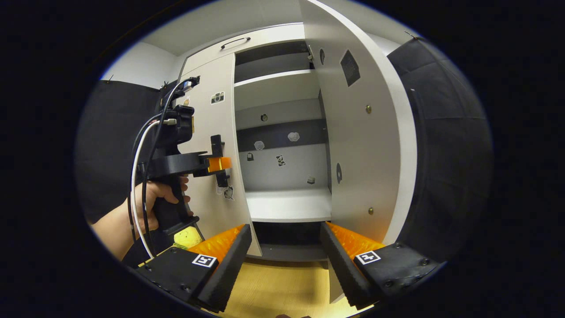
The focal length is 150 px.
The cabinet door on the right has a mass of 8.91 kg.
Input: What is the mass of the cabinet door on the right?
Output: The door on the right has a mass of 8.91 kg.
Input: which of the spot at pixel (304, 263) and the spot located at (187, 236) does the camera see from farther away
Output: the spot located at (187, 236)
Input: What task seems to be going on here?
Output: Someone seems to be using hand-held grippers to open or close a cabinet's doors.
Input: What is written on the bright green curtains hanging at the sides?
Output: The fabric at the sides is black, not green.
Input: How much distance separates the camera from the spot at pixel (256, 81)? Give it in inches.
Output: 13.6 inches
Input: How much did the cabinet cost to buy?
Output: The photo can't show what the cabinet cost.
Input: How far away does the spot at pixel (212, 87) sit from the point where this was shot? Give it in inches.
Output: 12.4 inches
